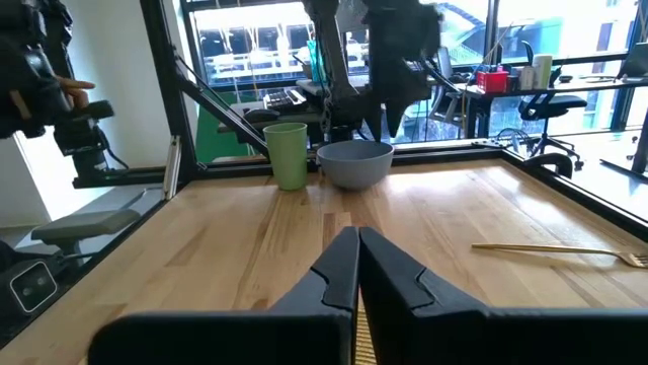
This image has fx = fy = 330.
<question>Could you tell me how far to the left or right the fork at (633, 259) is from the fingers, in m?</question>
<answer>0.341 m right</answer>
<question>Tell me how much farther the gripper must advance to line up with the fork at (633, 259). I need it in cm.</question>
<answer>about 22.8 cm</answer>
